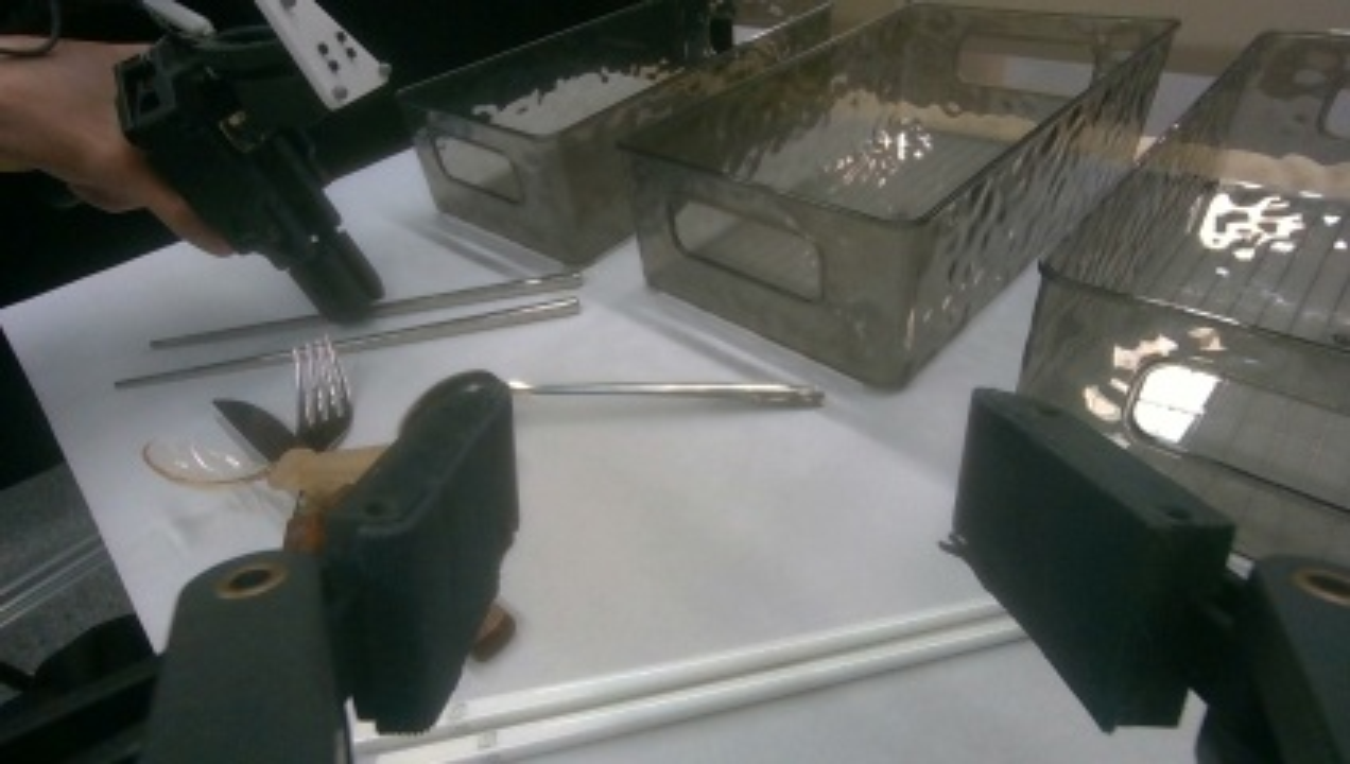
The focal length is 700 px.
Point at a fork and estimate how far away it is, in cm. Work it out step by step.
Pixel: (319, 377)
Endpoints: (298, 396), (349, 393)
Size in pixels = √((349 − 298)² + (396 − 393)²) = 51 px
Real size ≈ 2.5 cm
Distance from the camera = focal length × real size / size in pixels = 700 × 2.5 / 51 = 34.3 cm
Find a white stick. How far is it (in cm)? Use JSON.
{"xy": [469, 717], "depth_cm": 19.9}
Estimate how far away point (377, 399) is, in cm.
31.8
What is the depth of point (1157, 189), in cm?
27.3
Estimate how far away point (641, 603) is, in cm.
22.1
